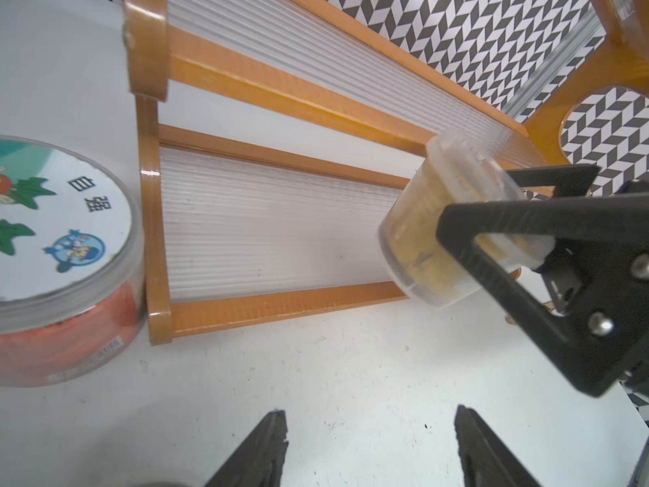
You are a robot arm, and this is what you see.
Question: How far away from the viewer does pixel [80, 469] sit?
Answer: Roughly 151 mm from the viewpoint.

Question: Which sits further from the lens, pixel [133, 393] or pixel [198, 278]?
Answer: Pixel [198, 278] is the farther one.

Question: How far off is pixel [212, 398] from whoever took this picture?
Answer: Roughly 191 mm.

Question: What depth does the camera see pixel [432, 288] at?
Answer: Approximately 141 mm.

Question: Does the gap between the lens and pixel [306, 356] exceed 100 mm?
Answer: Yes

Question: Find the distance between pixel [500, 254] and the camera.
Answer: Its depth is about 111 mm.

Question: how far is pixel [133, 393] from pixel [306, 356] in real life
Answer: It comes to 116 mm.

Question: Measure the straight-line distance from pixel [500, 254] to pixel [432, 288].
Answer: Just about 39 mm.

